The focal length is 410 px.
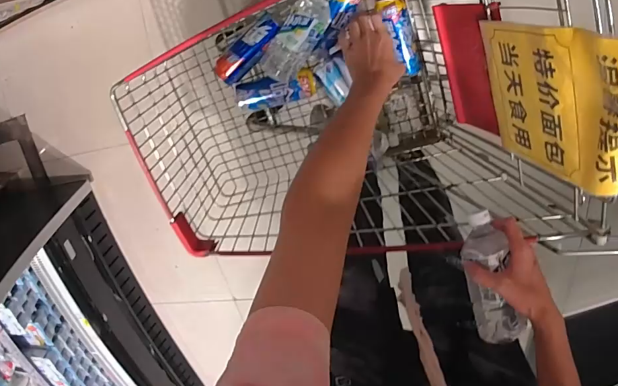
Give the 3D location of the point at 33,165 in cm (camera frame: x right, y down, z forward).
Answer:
(-126.0, -9.7, 152.9)

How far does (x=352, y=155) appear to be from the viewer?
18.43 inches

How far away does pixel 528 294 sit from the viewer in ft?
1.503

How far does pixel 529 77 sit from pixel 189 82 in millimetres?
665

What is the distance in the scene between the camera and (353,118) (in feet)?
1.644

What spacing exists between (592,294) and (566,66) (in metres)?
1.975

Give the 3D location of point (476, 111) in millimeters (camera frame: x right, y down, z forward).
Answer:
(285, -139, 646)

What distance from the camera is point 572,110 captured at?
406 millimetres

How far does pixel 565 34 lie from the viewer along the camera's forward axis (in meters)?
0.366

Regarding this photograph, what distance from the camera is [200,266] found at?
1717 millimetres

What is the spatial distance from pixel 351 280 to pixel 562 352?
378mm

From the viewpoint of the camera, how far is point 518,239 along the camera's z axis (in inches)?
19.41

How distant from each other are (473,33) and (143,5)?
3.675ft

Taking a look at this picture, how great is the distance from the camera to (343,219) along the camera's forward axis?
0.420m

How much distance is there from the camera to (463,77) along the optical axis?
63.5 cm

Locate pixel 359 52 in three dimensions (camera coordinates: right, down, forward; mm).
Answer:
(79, -228, 632)
